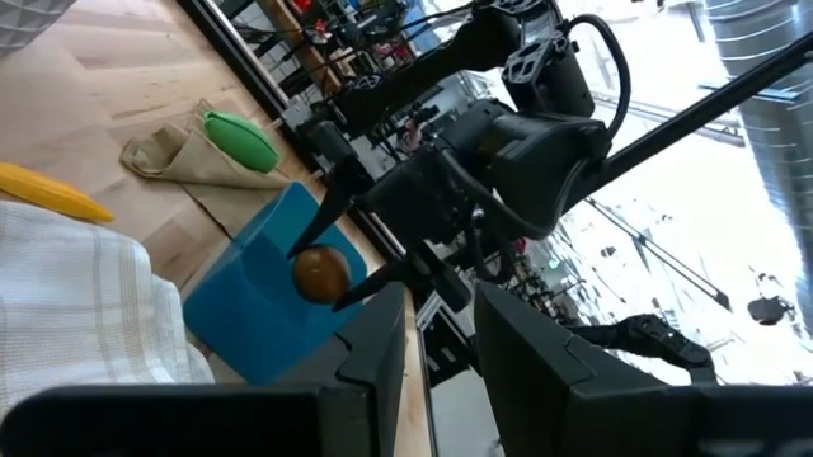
(1) hey, in this photo is the white cloth at [92, 321] on the left or right side of the brown round toy fruit at [320, 264]?
A: right
B: left
Solution: B
(2) do the fingertips overshoot the brown round toy fruit at [320, 264] when the gripper goes 120 mm forward?
A: No
B: Yes
Solution: A
